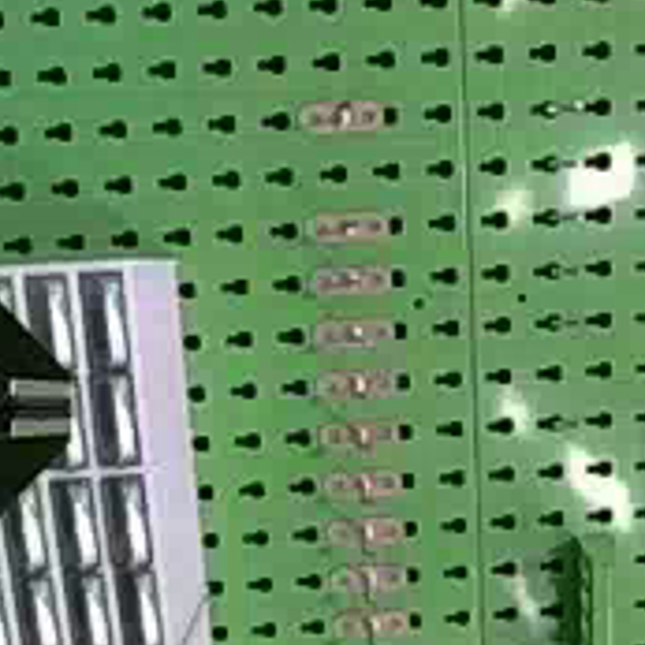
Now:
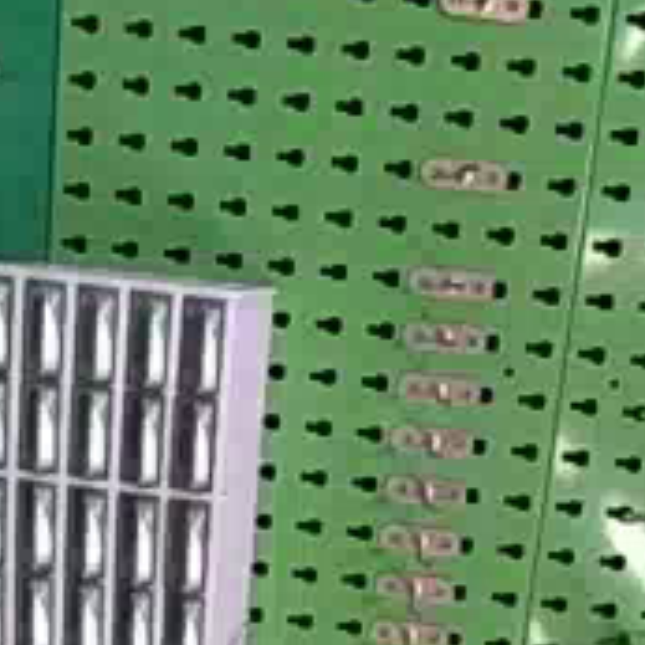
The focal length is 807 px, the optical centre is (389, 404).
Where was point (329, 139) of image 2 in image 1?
[202, 103]
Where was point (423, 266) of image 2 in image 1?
[317, 214]
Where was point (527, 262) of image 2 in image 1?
[418, 194]
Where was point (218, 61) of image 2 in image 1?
[76, 42]
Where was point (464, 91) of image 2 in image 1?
[326, 34]
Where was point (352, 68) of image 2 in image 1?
[212, 29]
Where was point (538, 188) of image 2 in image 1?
[416, 119]
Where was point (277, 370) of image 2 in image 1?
[193, 341]
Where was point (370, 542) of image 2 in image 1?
[314, 494]
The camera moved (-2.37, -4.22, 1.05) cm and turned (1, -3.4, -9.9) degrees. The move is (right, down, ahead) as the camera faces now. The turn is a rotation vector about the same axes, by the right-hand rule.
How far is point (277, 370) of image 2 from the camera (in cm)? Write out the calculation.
Match in image 1: (193, 341)
Lens distortion: small
Without the rotation = (193, 341) rotated by (-1, 3.4, 9.9) degrees = (255, 328)
Parallax in y = 328 - 370 = -42 px
Pixels from centre = 328 - 404 = -76 px
Depth = (focal length * move down - pixels from centre * move ahead) / parallax = (807 * (-4.22) - (-76) * 1.05) / (-42) = (-3405.54 - (-79.8)) / (-42) = -3325.74 / (-42) = 79.2 cm
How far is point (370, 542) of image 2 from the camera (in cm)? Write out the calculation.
Match in image 1: (314, 494)
Lens distortion: small
Without the rotation = (314, 494) rotated by (-1, 3.4, 9.9) degrees = (346, 498)
Parallax in y = 498 - 542 = -44 px
Pixels from centre = 498 - 404 = 94 px
Depth = (focal length * move down - pixels from centre * move ahead) / parallax = (807 * (-4.22) - 94 * 1.05) / (-44) = (-3405.54 - 98.7) / (-44) = -3504.24 / (-44) = 79.6 cm
